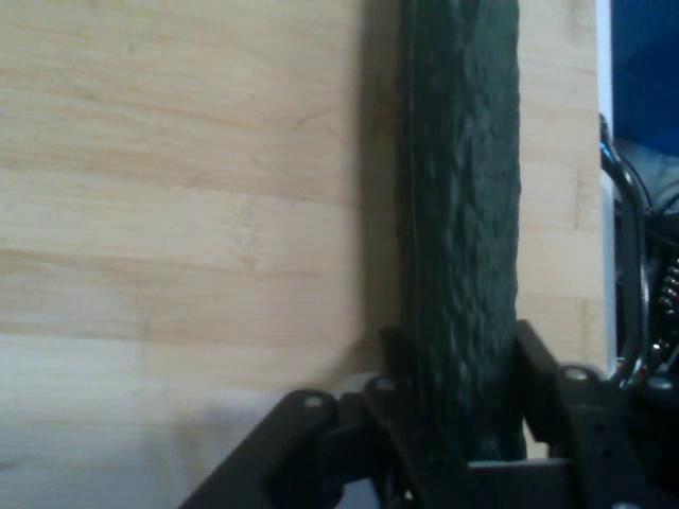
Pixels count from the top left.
In camera coordinates, the board near x=181, y=190 has a depth of 8 inches.
Going straight from the board near x=181, y=190 to the cucumber near x=463, y=233 covers 3 inches.
From the lens, point x=57, y=243 is about 7 inches away.
The cucumber near x=463, y=233 appears at a camera distance of 6 inches.
Out of point x=627, y=50 and point x=29, y=232, closest to the camera is point x=29, y=232.
The image puts point x=640, y=83 at a depth of 31 inches.
Compared with point x=289, y=381, point x=564, y=156 is farther from the lens by 2 inches.
The camera is separated from point x=345, y=101 by 9 inches.
